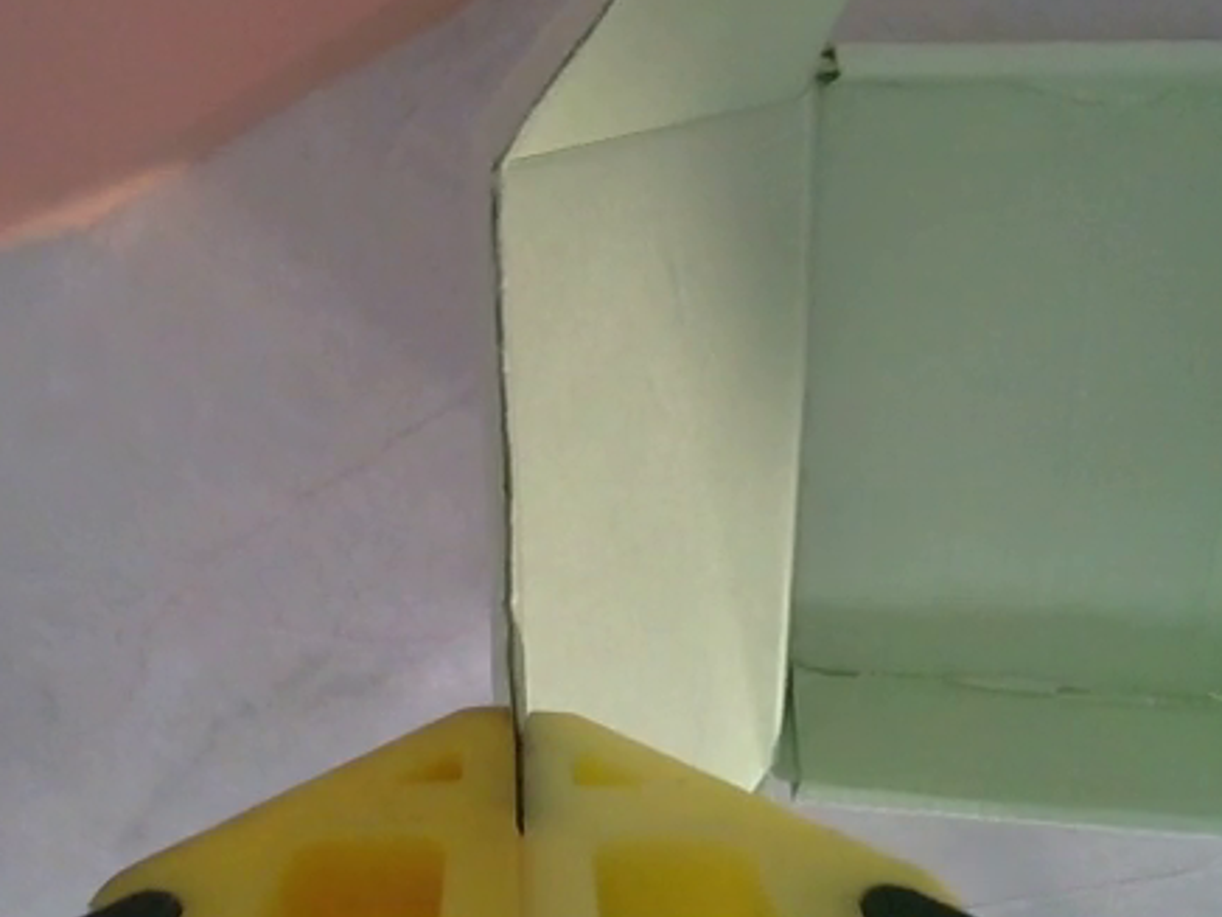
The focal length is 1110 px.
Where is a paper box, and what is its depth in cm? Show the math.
Position in the image: (957, 382)
Edges: (906, 800), (984, 49)
Size in pixels = √((984 - 906)² + (800 - 49)²) = 755 px
True size ≈ 15.3 cm
Distance from the camera = focal length · true size / size in pixels = 1110 · 15.3 / 755 = 22.5 cm
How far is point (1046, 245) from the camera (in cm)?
22.5
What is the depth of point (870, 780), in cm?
23.3
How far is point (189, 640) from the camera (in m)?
0.301
